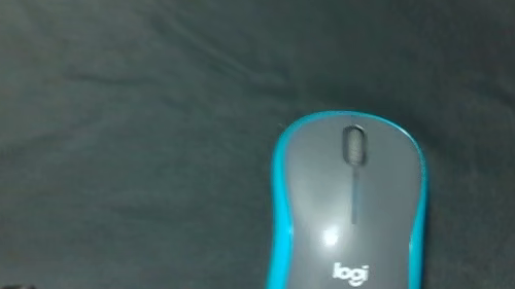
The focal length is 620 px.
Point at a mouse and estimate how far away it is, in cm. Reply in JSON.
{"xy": [348, 169], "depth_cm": 22.1}
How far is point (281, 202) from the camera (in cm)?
22.2
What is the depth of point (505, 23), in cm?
26.9
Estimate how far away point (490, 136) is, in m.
0.26
